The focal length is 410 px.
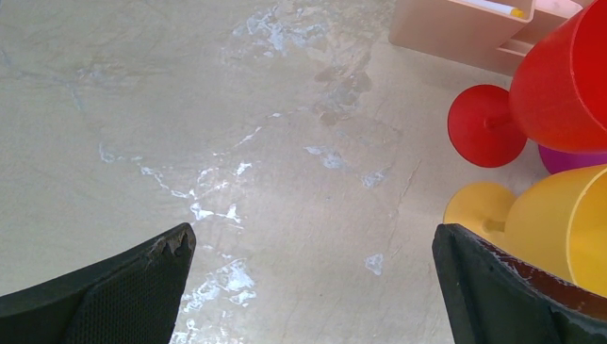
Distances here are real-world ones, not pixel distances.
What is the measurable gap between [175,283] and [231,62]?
0.247 metres

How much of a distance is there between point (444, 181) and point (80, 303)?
0.989ft

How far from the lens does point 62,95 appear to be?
34.2cm

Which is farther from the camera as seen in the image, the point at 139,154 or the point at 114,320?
the point at 139,154

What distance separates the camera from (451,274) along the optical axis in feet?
0.436

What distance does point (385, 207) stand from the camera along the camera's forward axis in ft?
1.103

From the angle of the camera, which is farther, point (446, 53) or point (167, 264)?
point (446, 53)

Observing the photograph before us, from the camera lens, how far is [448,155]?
0.341 m

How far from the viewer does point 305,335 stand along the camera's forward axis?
1.070 feet

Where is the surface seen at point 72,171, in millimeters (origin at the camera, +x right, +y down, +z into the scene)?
(-181, -1, 336)

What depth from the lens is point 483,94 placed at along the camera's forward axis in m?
0.344

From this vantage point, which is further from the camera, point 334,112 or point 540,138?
point 334,112

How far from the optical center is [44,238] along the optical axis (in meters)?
0.332

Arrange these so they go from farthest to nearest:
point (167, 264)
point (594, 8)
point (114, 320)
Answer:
point (594, 8) > point (167, 264) > point (114, 320)

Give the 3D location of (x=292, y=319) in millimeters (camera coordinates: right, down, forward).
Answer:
(-8, 118, 327)

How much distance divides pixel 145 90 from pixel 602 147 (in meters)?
0.324

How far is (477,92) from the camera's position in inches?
13.54

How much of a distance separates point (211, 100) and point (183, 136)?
0.037 meters

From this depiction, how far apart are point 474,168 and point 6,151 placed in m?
0.381

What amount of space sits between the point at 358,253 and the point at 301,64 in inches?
6.54

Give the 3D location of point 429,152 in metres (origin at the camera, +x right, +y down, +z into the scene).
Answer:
(0.109, -0.017, 0.341)

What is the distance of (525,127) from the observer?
231 millimetres

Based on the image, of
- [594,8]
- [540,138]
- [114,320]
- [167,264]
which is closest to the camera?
[114,320]
